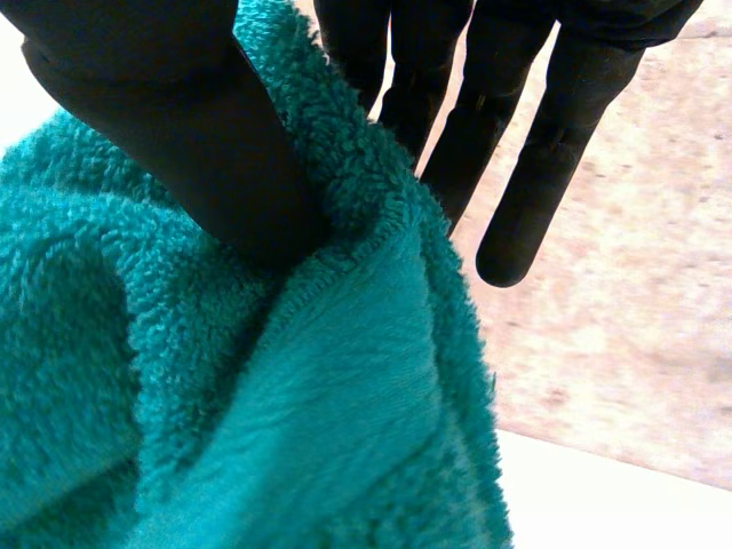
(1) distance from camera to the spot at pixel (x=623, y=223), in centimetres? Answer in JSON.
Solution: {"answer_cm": 58.0}
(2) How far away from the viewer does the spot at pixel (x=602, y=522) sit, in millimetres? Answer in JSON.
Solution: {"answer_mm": 498}
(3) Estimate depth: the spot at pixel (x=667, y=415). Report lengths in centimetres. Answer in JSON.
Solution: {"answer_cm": 60.2}
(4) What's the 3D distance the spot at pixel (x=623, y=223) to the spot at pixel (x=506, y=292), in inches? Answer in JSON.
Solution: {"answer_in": 7.0}
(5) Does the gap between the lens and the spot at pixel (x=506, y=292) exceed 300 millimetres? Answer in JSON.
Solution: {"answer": true}
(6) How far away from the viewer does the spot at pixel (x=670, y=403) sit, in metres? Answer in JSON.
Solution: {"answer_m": 0.598}
